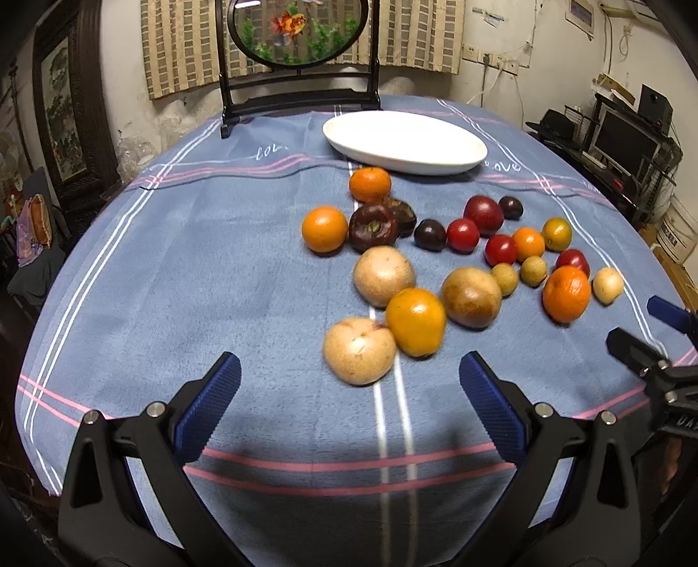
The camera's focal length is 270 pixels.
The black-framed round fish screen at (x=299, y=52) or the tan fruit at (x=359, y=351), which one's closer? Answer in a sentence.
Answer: The tan fruit is nearer.
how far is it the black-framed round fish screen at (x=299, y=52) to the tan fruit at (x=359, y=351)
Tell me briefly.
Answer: roughly 60.8 cm
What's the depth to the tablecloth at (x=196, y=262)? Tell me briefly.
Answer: Around 21.4 cm.
